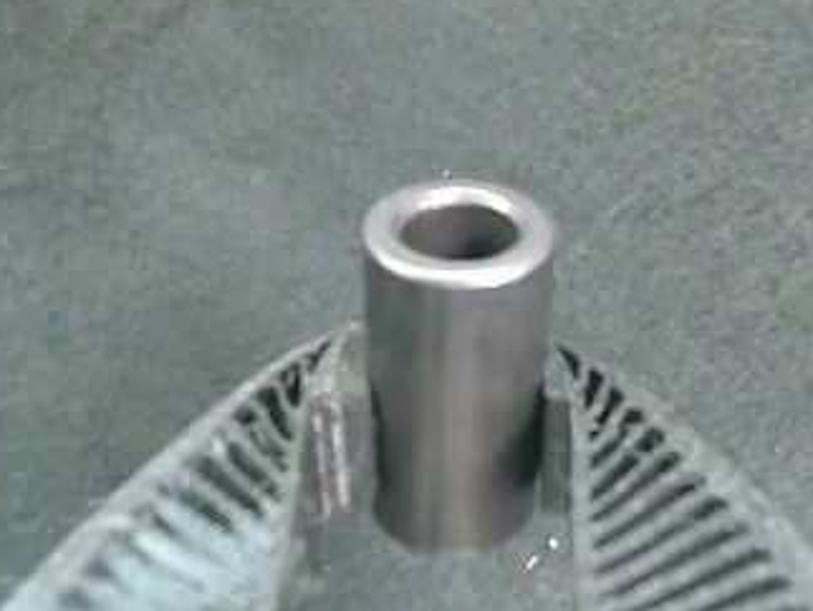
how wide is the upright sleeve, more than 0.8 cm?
Yes
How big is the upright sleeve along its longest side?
4.0 cm
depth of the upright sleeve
10.8 cm
